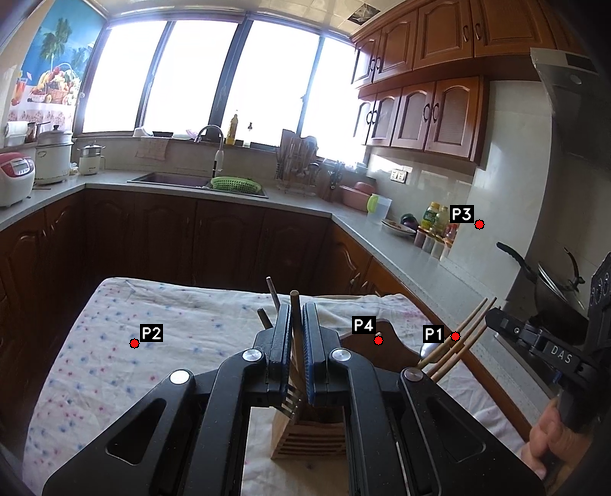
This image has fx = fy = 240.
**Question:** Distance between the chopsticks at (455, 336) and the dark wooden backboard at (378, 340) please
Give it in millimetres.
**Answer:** 84 millimetres

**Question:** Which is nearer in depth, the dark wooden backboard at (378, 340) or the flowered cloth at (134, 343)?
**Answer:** The dark wooden backboard

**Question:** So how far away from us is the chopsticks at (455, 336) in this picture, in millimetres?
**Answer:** 185 millimetres

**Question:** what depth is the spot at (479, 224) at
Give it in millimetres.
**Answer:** 692 millimetres

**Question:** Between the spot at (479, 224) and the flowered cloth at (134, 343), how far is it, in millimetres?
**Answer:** 1072 millimetres

